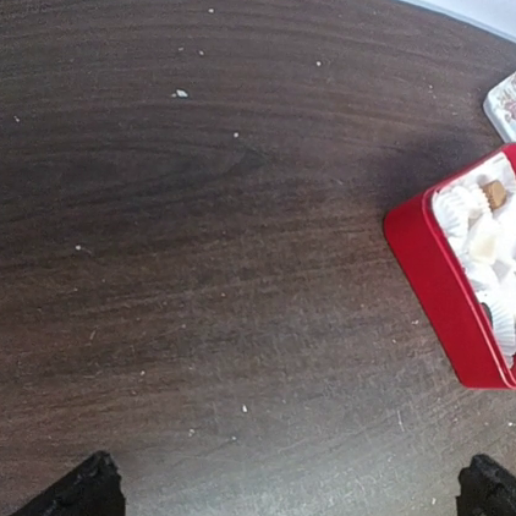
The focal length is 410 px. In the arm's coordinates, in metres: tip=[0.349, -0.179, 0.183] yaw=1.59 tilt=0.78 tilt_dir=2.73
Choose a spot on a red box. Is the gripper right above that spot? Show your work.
Red box: pixel (427, 258)
Where the gripper would land: (187, 418)
Gap right in the picture: about 0.169 m
Gap up in the picture: about 0.118 m
Picture right, in the arm's axes = (cos(yaw), sin(yaw)) = (cos(1.59), sin(1.59)) = (-0.019, 1.000)
Picture up, in the arm's axes = (-sin(yaw), cos(yaw)) = (-1.000, -0.019)
Move = gap right * picture right + gap up * picture up = 0.169 * (-0.019, 1.000) + 0.118 * (-1.000, -0.019) = (-0.121, 0.167) m
New position = tip + move = (0.349, -0.179) + (-0.121, 0.167) = (0.228, -0.012) m
Distance to move = sqrt((-0.121)^2 + 0.167^2) = 0.206 m
Lined up (within 0.02 m)? 0.206 >= 0.02, so no
